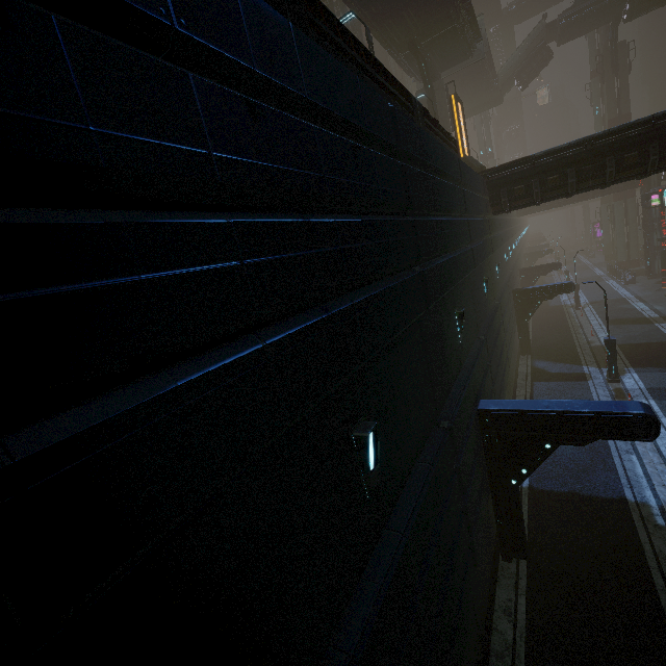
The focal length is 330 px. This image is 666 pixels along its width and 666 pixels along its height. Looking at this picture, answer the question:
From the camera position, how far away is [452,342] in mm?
8328

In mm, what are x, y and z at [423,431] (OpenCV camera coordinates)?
(1598, 1745, 5910)

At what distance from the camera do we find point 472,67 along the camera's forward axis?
3506cm

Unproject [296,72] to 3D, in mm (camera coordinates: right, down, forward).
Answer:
(-360, -2541, 3246)

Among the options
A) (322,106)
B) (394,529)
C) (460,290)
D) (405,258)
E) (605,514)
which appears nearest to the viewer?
(322,106)

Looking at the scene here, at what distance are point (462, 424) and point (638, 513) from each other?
7951 millimetres

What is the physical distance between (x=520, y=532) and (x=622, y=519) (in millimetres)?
3593

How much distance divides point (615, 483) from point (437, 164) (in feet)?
40.7

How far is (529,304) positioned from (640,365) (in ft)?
22.8

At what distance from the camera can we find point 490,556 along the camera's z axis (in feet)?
31.9

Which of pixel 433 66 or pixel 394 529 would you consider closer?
pixel 394 529

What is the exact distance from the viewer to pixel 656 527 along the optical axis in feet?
32.1

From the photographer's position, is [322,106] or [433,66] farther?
[433,66]

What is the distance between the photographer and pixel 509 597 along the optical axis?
886cm

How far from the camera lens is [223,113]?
7.88 feet

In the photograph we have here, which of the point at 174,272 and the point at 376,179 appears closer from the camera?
the point at 174,272

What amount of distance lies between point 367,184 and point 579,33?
56482 millimetres

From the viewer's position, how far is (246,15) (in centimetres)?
271

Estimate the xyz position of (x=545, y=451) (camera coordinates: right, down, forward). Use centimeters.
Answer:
(549, 305, 859)

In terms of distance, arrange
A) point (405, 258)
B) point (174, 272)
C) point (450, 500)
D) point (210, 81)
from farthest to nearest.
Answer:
1. point (450, 500)
2. point (405, 258)
3. point (210, 81)
4. point (174, 272)

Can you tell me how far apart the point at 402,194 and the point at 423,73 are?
84.9 ft

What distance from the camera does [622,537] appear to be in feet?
31.9

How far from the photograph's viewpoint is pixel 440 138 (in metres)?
11.7
